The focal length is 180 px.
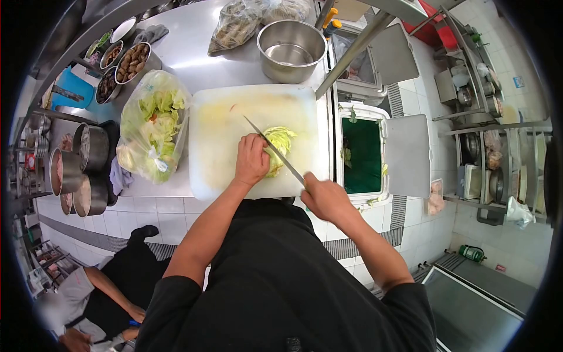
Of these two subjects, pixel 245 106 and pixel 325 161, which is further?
pixel 325 161

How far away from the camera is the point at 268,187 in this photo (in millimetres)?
539

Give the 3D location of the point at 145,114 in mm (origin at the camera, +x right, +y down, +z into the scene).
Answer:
(-405, -199, 389)

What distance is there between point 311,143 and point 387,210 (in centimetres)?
144.5

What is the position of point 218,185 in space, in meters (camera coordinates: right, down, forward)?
(-0.191, 0.010, 0.512)

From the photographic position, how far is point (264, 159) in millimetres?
447

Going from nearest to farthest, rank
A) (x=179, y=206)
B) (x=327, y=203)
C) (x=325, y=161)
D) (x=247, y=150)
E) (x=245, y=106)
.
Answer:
1. (x=327, y=203)
2. (x=247, y=150)
3. (x=245, y=106)
4. (x=325, y=161)
5. (x=179, y=206)

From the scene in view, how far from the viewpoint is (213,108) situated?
1.599 feet

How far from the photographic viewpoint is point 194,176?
0.50 metres

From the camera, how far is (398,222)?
5.079 ft

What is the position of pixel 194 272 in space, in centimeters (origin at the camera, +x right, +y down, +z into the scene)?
(-15.7, 16.2, 26.6)

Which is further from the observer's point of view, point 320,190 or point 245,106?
point 245,106

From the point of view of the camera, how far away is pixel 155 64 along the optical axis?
1.382 feet

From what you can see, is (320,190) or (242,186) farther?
(242,186)

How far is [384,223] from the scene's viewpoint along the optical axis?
154.7 centimetres

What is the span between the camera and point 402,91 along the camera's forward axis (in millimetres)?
1480

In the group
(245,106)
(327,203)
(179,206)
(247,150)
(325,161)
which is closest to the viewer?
(327,203)

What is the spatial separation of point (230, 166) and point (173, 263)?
0.31 m

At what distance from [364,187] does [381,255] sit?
0.66m

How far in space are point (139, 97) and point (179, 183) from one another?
33.6cm

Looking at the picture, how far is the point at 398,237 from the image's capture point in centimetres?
157.4

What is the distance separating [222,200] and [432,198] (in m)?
2.06

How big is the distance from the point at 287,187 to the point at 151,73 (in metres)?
0.58
